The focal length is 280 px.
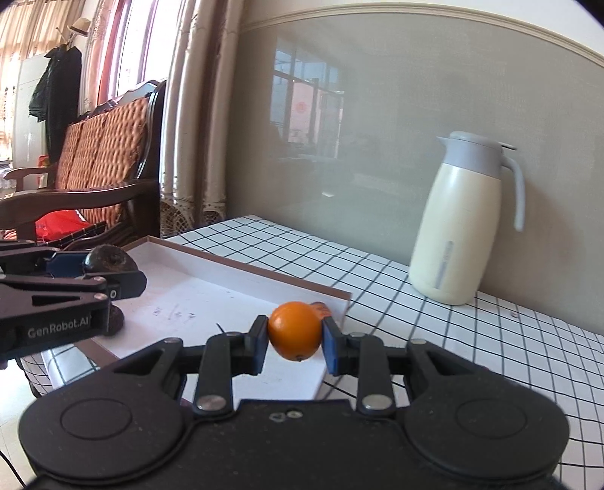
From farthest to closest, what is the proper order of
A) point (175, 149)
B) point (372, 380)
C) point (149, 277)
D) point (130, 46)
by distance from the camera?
point (130, 46)
point (175, 149)
point (149, 277)
point (372, 380)

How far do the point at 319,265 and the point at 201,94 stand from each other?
21.03 inches

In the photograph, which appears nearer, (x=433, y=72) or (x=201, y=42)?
(x=433, y=72)

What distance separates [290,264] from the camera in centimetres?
49.6

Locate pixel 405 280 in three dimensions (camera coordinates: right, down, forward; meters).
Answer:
(0.197, 0.044, 0.480)

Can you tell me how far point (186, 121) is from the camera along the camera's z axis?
0.619 meters

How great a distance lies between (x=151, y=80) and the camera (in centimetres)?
80.7

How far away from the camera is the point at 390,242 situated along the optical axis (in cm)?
57.2

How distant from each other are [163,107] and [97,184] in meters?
0.476

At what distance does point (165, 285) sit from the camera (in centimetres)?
37.8

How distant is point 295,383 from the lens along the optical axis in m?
0.253

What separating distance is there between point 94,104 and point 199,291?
1888 millimetres

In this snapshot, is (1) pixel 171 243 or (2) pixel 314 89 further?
(2) pixel 314 89

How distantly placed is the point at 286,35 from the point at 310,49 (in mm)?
94

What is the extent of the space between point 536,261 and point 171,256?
66.4 cm

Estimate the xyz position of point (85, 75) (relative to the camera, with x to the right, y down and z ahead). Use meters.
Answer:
(-1.491, -1.286, 1.255)

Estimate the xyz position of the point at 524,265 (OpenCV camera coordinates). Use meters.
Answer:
(0.447, 0.018, 0.416)

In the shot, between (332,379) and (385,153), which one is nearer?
(332,379)

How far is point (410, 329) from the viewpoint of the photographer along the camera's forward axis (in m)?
0.351

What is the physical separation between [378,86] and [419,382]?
58.7cm

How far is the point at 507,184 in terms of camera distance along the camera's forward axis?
0.404m

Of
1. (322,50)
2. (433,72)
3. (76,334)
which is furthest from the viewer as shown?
(322,50)

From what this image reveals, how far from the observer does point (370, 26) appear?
0.447 meters
